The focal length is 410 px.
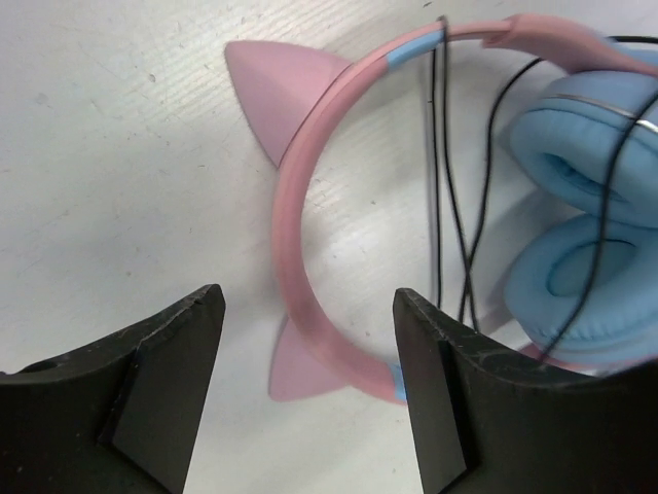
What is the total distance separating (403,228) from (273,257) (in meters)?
0.073

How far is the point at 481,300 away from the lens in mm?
237

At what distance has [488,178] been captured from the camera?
21.6 centimetres

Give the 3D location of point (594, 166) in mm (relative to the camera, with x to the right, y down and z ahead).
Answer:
(107, -33, 157)

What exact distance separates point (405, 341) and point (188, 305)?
0.069m

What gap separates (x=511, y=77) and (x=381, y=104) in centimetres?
7.3

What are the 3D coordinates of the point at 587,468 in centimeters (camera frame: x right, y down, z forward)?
(3.1, 2.5, 4.7)

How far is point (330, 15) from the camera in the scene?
173mm

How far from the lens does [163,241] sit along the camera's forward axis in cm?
18.0

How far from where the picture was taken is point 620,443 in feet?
0.136

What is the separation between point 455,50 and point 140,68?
0.143 metres

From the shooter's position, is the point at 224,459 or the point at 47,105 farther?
the point at 224,459

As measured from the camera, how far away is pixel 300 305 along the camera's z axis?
182 mm

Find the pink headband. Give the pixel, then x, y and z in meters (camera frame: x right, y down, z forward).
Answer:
(298, 175), at (-0.009, -0.031, 0.167)

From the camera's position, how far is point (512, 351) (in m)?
0.088

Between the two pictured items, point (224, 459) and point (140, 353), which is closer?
point (140, 353)

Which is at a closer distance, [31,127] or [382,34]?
[31,127]

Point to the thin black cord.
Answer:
[450, 184]

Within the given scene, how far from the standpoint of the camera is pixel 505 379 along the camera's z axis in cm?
6.4

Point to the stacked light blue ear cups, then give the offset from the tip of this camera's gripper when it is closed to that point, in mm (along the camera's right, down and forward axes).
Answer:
(581, 206), offset (126, -37, 36)
